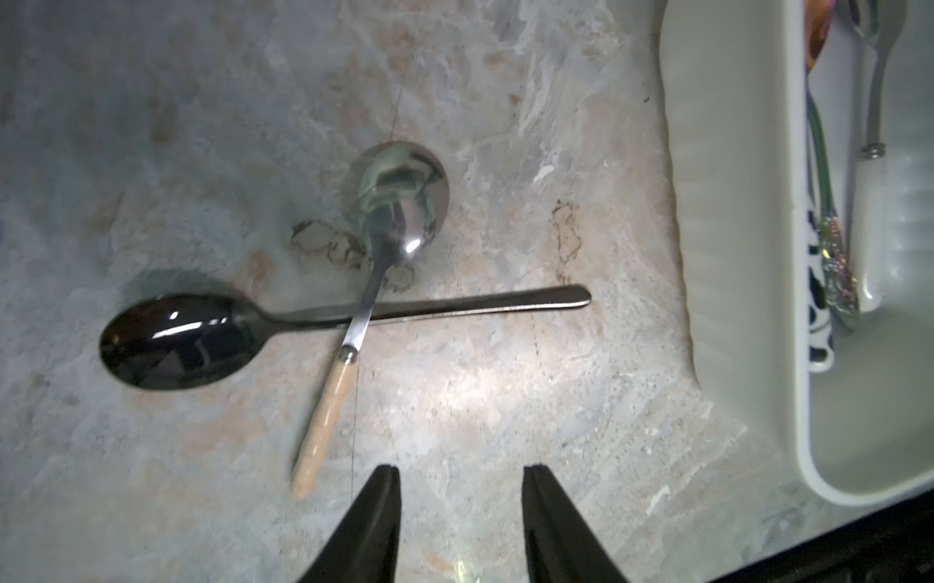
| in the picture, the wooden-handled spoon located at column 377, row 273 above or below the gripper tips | Above |
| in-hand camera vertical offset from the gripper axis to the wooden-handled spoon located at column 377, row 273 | 2.6 cm up |
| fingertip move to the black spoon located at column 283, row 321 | 8.4 cm to the left, 0.9 cm up, 7.0 cm forward |
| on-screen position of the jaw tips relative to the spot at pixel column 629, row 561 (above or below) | Above |
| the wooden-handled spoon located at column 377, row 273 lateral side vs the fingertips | Left |
